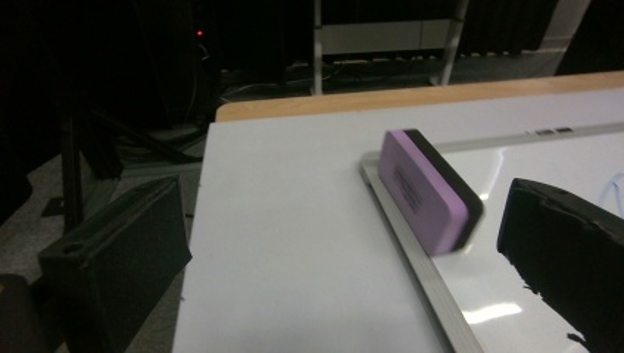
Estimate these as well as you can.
Tell me the actual length of the purple rectangular magnetic whiteboard eraser. Use mm. Number only.
110
How far does the camera sit from the purple rectangular magnetic whiteboard eraser in mm? Number only.
224
